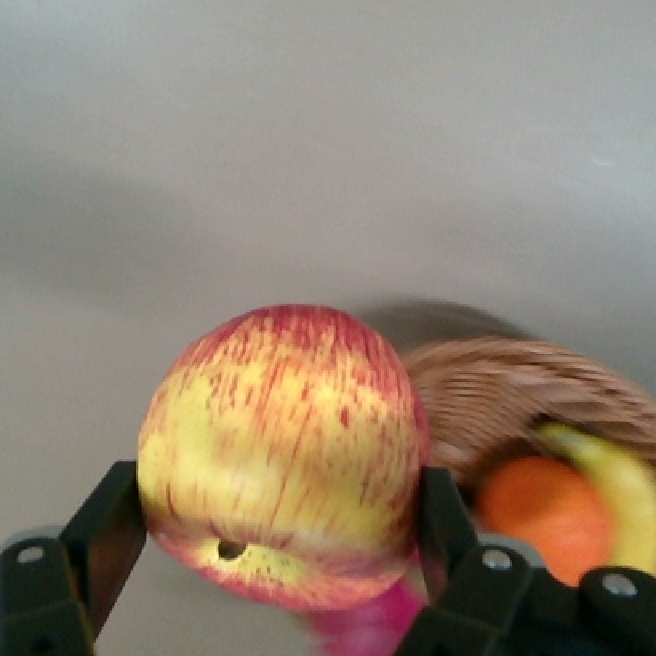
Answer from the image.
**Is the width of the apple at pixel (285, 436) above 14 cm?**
no

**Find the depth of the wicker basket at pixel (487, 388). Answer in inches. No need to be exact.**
14 in or so.

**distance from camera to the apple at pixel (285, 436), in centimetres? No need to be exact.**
Estimated at 12 cm.

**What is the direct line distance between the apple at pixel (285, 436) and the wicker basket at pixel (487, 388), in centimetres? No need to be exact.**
Somewhere around 27 cm.

